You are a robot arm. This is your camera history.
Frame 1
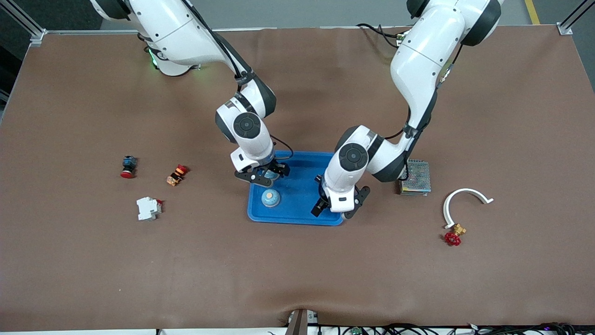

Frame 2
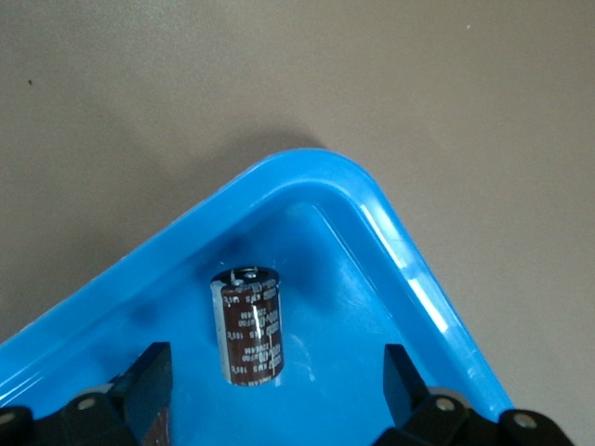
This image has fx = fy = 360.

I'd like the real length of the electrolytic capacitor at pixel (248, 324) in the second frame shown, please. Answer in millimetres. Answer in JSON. {"estimate_mm": 52}
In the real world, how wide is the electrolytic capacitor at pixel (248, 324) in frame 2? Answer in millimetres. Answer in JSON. {"estimate_mm": 28}
